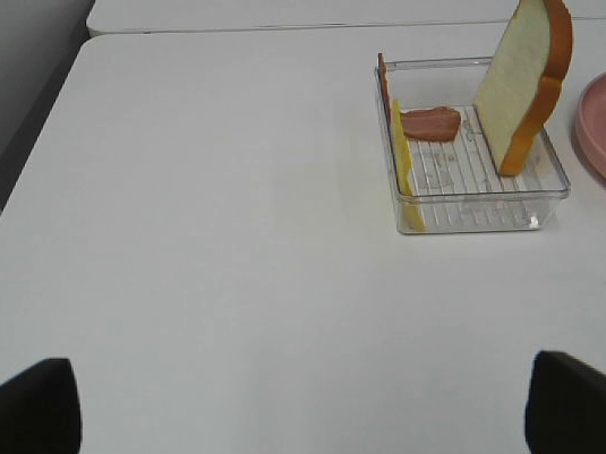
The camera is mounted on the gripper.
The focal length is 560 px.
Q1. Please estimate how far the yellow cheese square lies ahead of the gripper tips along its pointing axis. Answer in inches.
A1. around 14.4 inches

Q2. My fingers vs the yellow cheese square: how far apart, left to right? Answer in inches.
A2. 3.5 inches right

